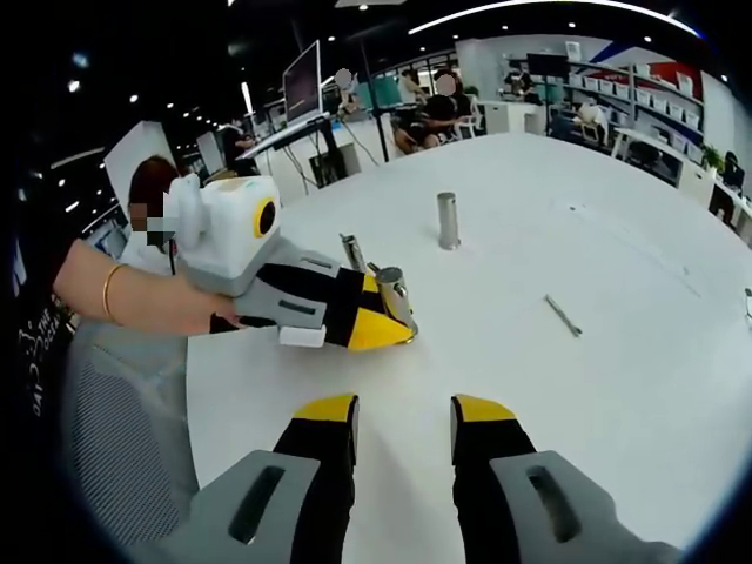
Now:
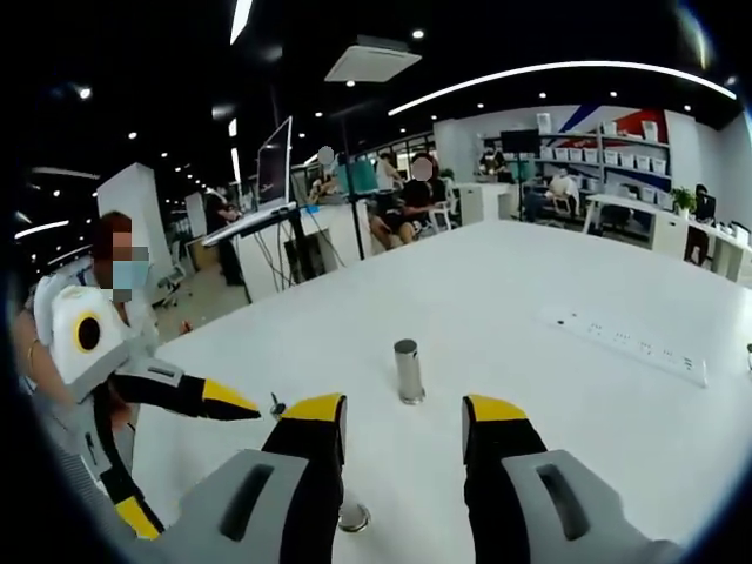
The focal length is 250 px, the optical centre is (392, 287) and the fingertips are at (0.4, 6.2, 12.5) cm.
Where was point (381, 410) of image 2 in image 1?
[422, 253]
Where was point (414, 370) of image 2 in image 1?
[452, 218]
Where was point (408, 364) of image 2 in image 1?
[448, 210]
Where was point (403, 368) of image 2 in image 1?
[443, 214]
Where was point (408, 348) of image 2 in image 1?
[448, 196]
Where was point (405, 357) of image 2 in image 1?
[445, 204]
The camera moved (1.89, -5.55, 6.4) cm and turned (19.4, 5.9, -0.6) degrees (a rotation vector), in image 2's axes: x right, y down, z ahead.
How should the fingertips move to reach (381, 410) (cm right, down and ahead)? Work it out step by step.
In image 1: (422, 253)
Lens distortion: too large to triangulate
Depth ≈ 21.6 cm
Right of the camera ≈ -1.0 cm
Down from the camera ≈ 11.7 cm
From the fingertips = (right, down, depth) - fingertips = (-1.0, 11.7, 21.6) - (0.4, 6.2, 12.5) = (-1.4, 5.5, 9.1) cm
Would closing now pinch that exact spot? no
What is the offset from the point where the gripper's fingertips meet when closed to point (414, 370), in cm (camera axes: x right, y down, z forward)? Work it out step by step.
In image 1: (452, 218)
Lens distortion: too large to triangulate
Depth ≈ 20.4 cm
Right of the camera ≈ 1.9 cm
Down from the camera ≈ 7.1 cm
From the fingertips = (right, down, depth) - fingertips = (1.9, 7.1, 20.4) - (0.4, 6.2, 12.5) = (1.5, 0.9, 7.9) cm
Would closing now pinch that exact spot? no
